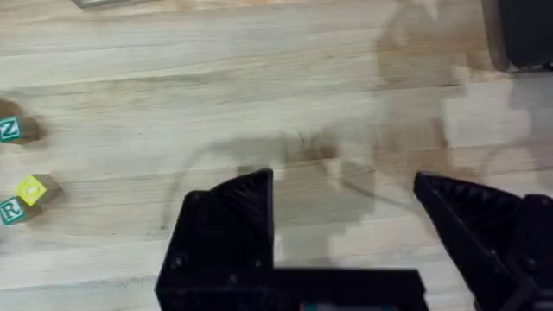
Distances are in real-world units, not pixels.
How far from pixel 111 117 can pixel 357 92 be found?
0.35 m

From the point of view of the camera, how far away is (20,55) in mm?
443

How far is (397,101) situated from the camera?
0.45 m

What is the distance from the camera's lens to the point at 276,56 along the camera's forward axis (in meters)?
0.45

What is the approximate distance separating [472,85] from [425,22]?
0.11 m

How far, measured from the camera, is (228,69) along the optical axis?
449mm

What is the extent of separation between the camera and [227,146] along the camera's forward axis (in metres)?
0.44

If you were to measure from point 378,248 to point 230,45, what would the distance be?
1.167 ft

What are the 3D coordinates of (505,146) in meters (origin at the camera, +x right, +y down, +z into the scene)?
(0.335, -0.018, 0.455)

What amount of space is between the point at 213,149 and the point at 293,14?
8.95 inches

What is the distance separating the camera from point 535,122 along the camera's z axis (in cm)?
45.8

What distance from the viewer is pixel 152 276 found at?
43.1cm

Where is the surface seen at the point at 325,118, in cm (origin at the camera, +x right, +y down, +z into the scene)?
(7.3, -5.7, 44.9)

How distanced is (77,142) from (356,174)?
394mm

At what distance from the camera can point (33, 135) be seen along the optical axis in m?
0.43

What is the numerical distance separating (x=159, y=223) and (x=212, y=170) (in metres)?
0.10

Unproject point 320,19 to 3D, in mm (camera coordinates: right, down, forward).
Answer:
(67, -202, 457)

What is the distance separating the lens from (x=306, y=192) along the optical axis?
17.43 inches
